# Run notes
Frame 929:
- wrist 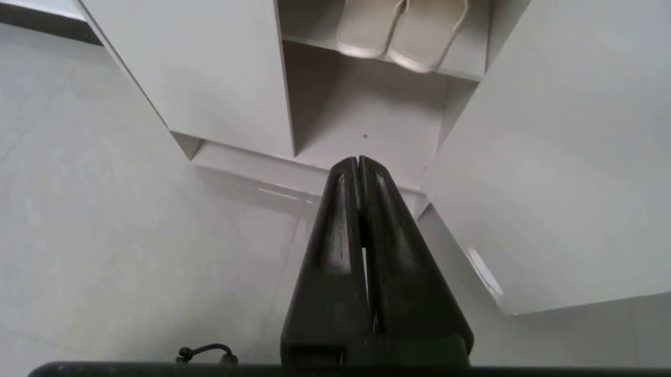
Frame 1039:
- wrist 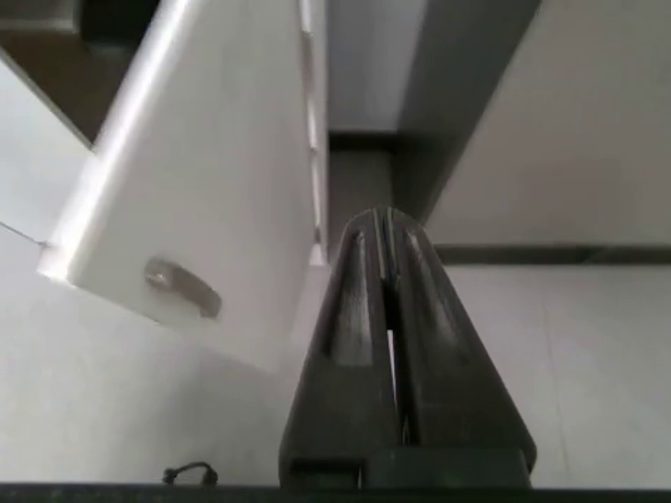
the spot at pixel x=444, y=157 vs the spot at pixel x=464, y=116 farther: The spot at pixel x=444, y=157
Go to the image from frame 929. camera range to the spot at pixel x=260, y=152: 79.2 centimetres
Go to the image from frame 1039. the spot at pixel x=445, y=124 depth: 64.4 centimetres
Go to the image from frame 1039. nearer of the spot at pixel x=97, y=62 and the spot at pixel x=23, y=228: The spot at pixel x=97, y=62
